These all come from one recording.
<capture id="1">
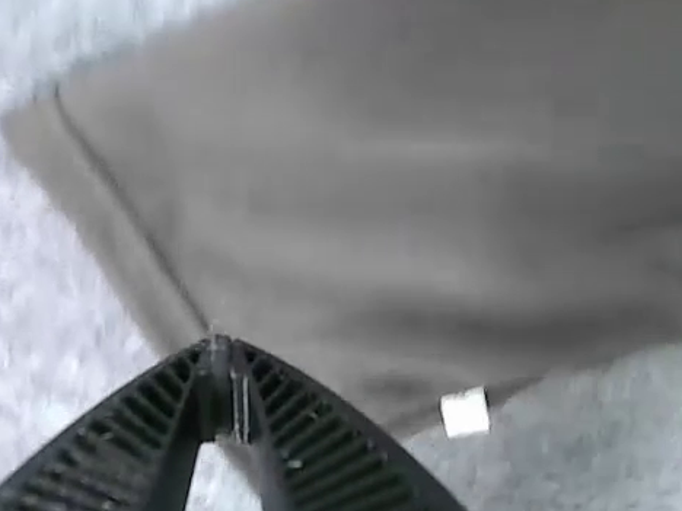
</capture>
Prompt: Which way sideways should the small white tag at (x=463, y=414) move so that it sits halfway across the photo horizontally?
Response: left

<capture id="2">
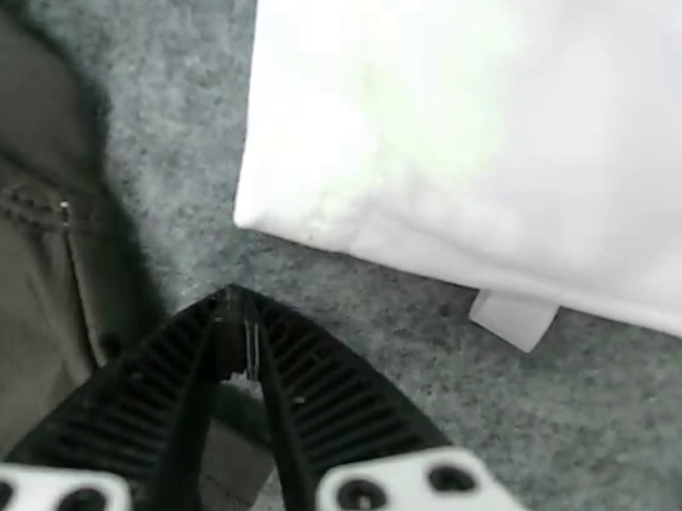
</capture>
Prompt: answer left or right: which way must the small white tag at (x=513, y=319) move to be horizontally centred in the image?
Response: left

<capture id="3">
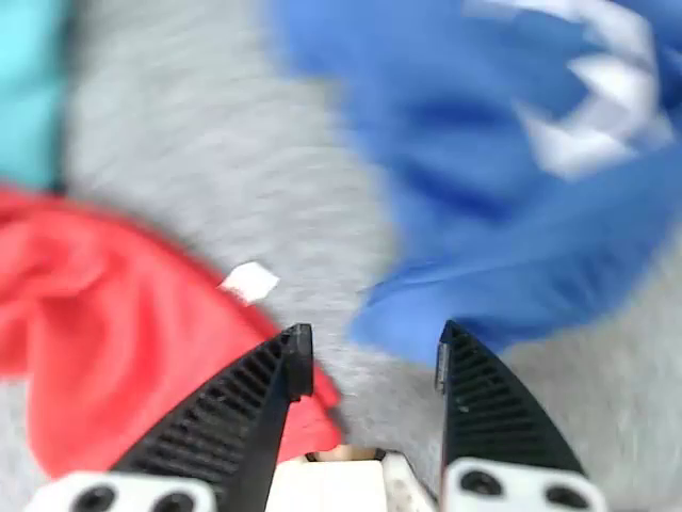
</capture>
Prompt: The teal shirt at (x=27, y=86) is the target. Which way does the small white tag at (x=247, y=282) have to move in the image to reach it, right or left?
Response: left

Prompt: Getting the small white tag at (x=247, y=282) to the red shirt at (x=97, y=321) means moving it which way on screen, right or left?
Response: left

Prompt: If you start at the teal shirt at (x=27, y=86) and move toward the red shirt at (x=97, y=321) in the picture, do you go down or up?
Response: down

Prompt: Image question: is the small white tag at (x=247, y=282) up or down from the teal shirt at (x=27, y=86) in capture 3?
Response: down

